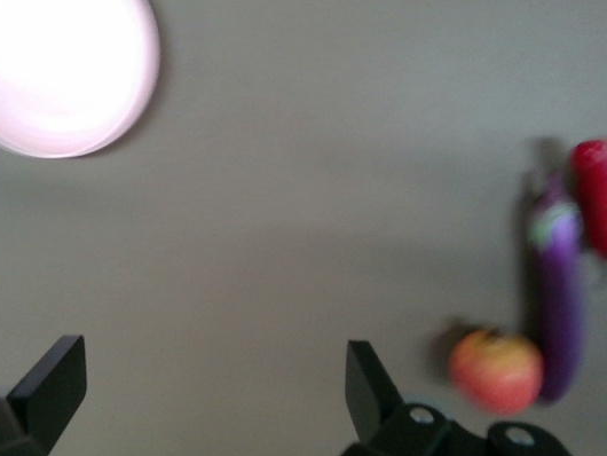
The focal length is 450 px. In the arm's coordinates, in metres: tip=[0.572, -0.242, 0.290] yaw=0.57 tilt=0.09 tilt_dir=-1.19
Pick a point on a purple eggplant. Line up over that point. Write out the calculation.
Purple eggplant: at (554, 229)
Going straight down, the gripper lands at: (239, 207)
Gap right in the picture ≈ 0.291 m
Gap up in the picture ≈ -0.015 m
Picture right, in the arm's axes = (cos(yaw), sin(yaw)) = (cos(0.57), sin(0.57)) = (0.842, 0.540)
Picture up, in the arm's axes = (-sin(yaw), cos(yaw)) = (-0.540, 0.842)
Move = gap right × picture right + gap up × picture up = 0.291 × (0.842, 0.540) + (-0.015) × (-0.540, 0.842) = (0.253, 0.145) m
Target = tip + move = (0.572, -0.242) + (0.253, 0.145) = (0.825, -0.097) m
Distance to move = √(0.253² + 0.145²) = 0.292 m
Lined up before the move (within 0.02 m)? 0.292 ≥ 0.02, so no
